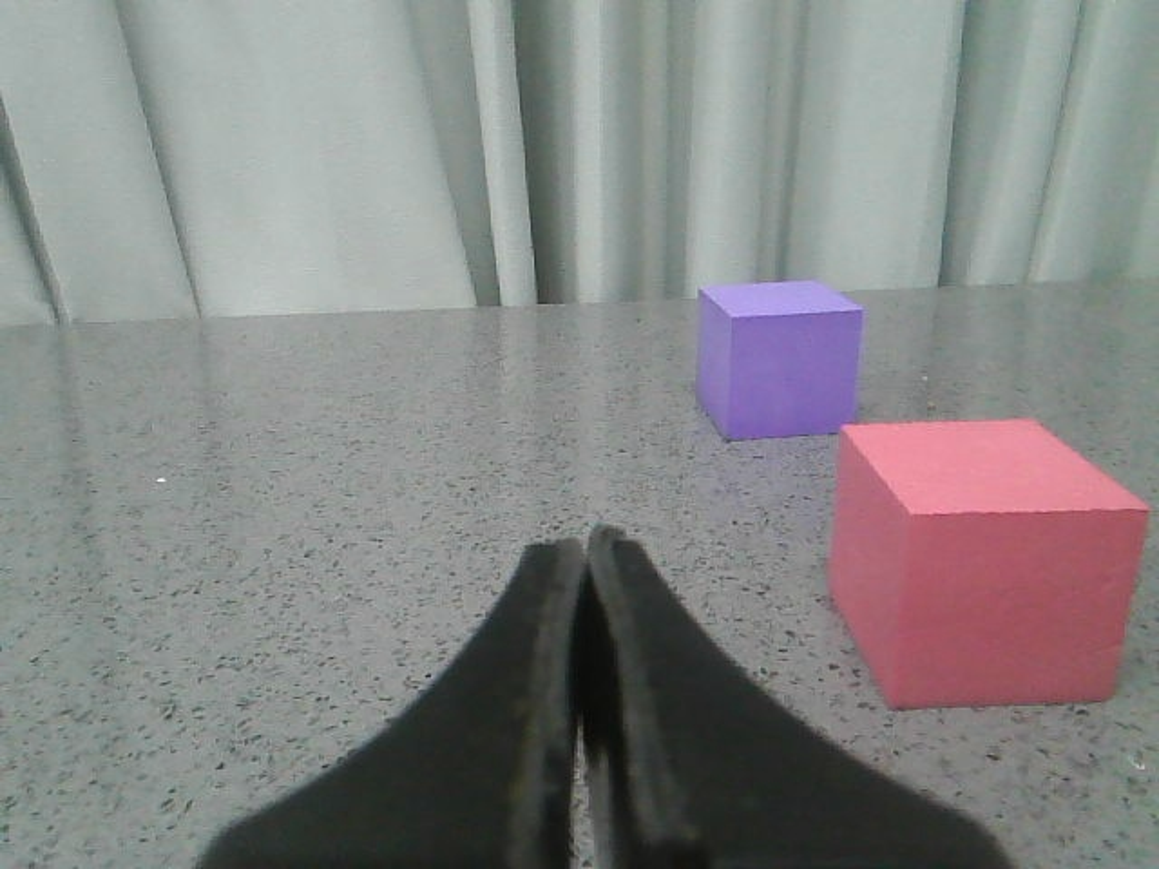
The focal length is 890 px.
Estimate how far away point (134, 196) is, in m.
0.605
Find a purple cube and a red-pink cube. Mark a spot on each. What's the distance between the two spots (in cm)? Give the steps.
Purple cube: at (779, 355), depth ~ 40.0 cm
Red-pink cube: at (978, 556), depth ~ 22.4 cm
Gap across the image ~ 5.9 cm
Depth gap = 40.0 - 22.4 = 17.6 cm
Total distance = sqrt(gap across the image**2 + depth gap**2) = sqrt(5.9**2 + 17.6**2) = 18.6 cm
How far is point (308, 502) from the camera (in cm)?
36.3
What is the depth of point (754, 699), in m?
0.079
